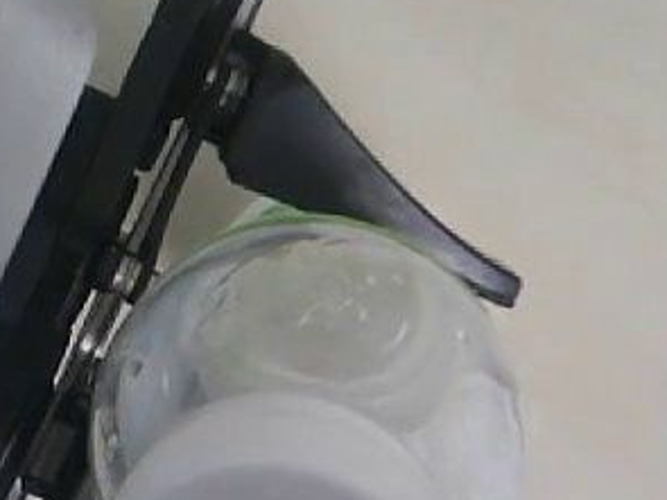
The distance between the lens and pixel (340, 331) is 6.0 inches.
In camera coordinates, pixel (568, 166) has a depth of 13.2 inches.
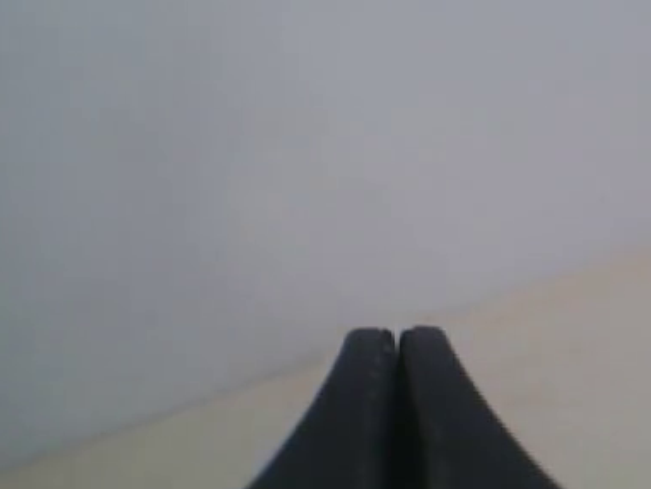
The distance between the lens and pixel (21, 35) is 24.2 inches.
In camera coordinates, pixel (634, 94) has a depth of 24.5 inches.
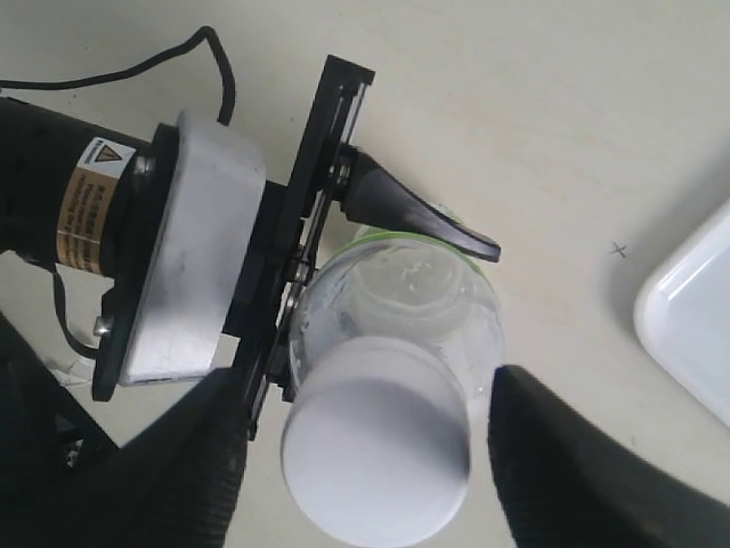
The distance between the lens and pixel (599, 379) is 12.5 inches.
In camera coordinates, pixel (454, 486) has a depth of 4.4 inches.
